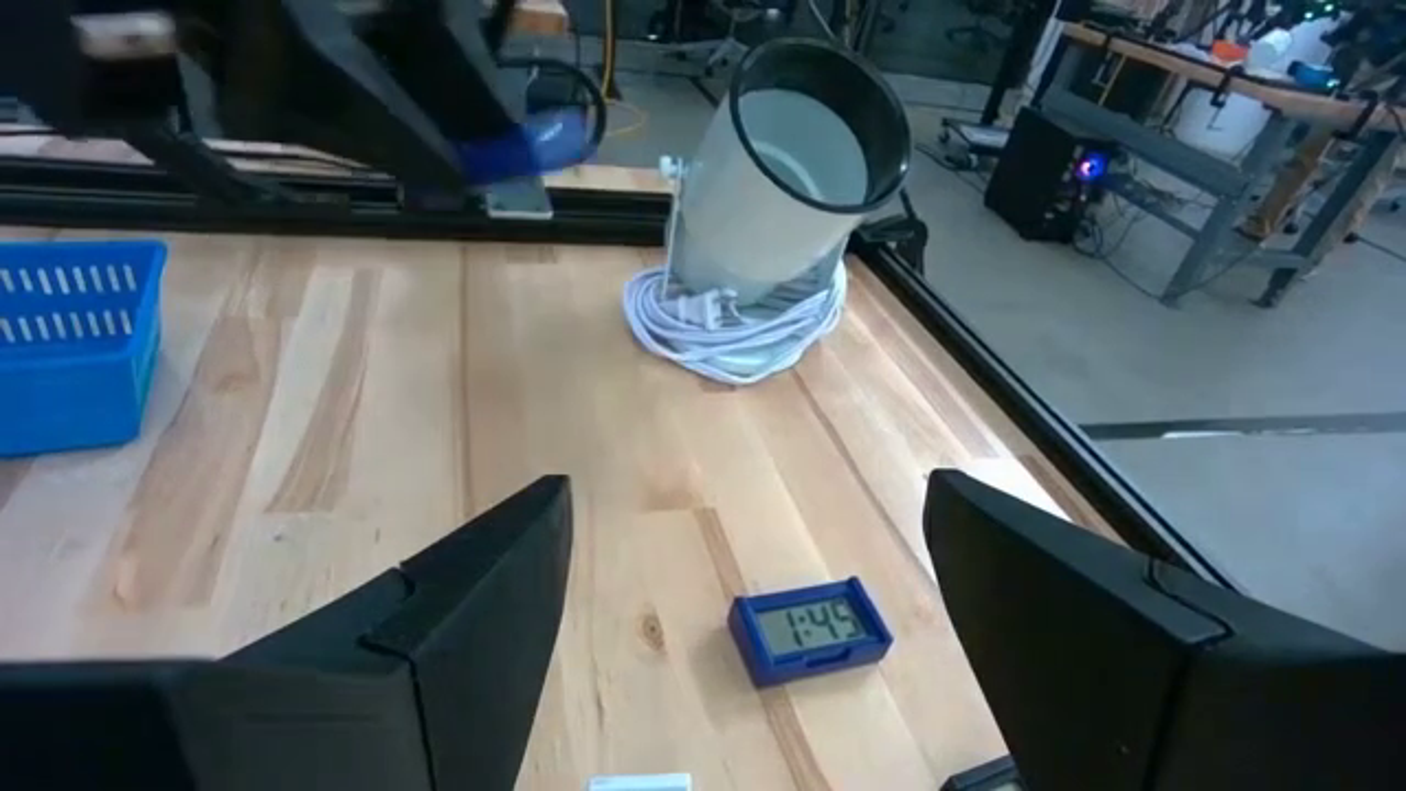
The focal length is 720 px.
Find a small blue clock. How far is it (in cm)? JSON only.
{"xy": [807, 633], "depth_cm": 30.3}
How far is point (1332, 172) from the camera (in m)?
2.92
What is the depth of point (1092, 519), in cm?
41.2
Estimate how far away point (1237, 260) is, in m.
3.00
